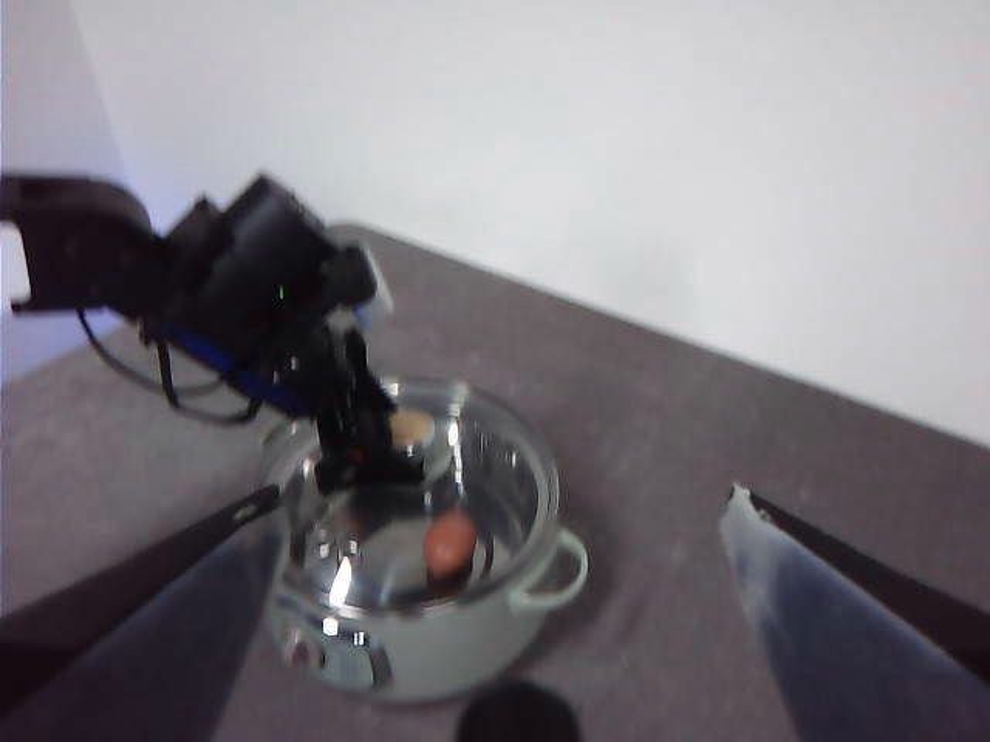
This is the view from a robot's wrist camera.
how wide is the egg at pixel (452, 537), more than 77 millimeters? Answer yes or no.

No

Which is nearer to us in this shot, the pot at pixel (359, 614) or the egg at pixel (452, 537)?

The nearer to the camera, of the pot at pixel (359, 614) and the egg at pixel (452, 537), is the pot.

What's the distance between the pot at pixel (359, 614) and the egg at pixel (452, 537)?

Going straight from the pot at pixel (359, 614) to the egg at pixel (452, 537) covers 132 millimeters.

